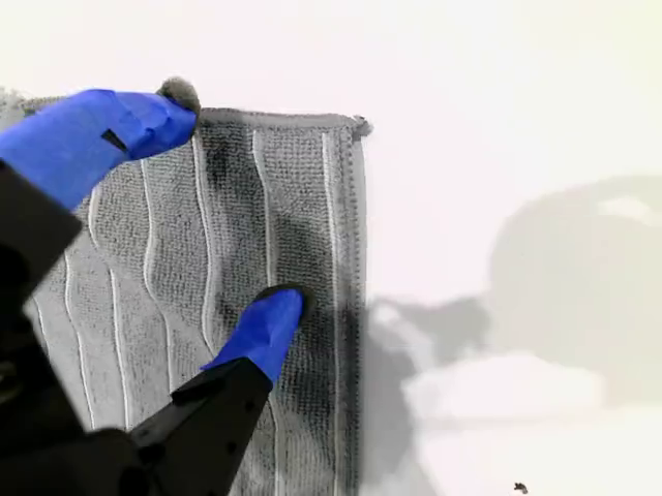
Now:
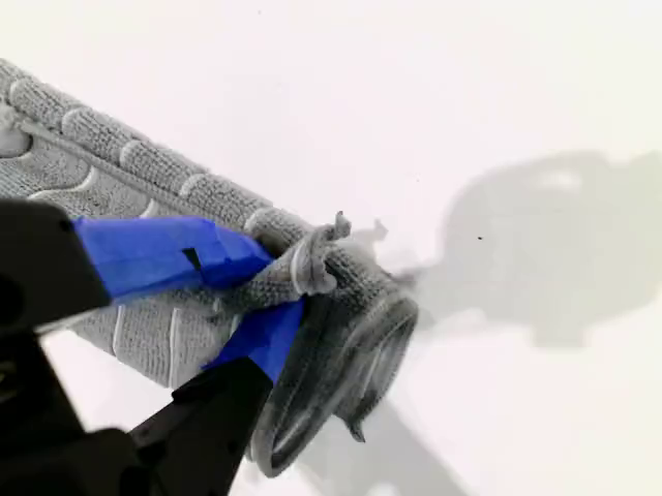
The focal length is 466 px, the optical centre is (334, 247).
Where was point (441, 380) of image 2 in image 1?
out of view
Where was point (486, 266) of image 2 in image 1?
out of view
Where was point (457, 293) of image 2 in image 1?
out of view
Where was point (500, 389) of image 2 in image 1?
out of view
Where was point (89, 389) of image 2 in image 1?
out of view
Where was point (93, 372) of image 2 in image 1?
out of view
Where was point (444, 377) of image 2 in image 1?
out of view
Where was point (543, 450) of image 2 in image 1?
out of view
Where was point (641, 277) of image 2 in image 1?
out of view
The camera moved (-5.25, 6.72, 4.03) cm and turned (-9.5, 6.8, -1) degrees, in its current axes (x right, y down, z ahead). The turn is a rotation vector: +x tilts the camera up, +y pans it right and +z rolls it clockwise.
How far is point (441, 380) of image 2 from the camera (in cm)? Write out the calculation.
In image 1: out of view, so can't triangulate
Depth ≈ 17.5 cm
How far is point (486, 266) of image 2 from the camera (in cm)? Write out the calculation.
In image 1: out of view, so can't triangulate
Depth ≈ 15.1 cm
